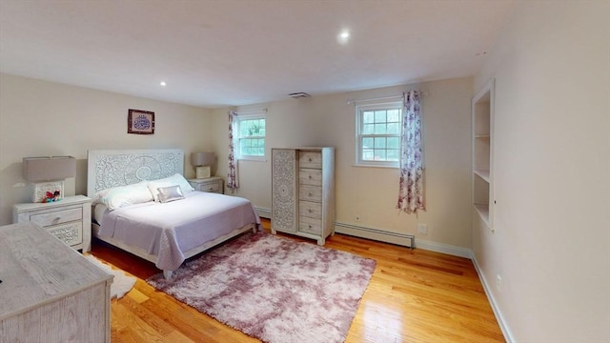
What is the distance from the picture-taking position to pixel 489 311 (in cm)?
210

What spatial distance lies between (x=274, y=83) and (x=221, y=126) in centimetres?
245

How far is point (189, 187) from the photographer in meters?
4.32

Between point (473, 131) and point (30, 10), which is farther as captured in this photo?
point (473, 131)

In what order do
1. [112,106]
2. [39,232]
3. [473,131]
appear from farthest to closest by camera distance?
1. [112,106]
2. [473,131]
3. [39,232]

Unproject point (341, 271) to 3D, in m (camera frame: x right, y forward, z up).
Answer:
(0.42, 2.79, -1.14)

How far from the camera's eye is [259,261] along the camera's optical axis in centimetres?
300

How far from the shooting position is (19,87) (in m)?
3.01

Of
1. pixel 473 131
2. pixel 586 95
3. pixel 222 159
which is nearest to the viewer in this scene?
pixel 586 95

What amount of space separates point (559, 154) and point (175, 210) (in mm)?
3597

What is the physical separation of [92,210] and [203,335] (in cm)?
293

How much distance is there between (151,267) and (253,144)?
2.85 m

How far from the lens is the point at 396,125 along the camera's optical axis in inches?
139

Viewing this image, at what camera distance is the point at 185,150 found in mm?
4961

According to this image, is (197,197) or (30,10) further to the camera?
(197,197)

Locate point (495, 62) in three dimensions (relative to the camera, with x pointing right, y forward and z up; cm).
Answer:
(164, 210, 94)

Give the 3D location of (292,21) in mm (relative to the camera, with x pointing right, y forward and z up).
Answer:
(-91, 1731, 1067)

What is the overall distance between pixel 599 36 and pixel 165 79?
3.69m

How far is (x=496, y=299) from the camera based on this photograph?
2057 mm

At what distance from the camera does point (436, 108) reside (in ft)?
10.5

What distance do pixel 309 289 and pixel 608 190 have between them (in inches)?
86.4

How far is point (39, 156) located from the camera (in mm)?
3197

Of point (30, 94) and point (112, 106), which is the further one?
point (112, 106)
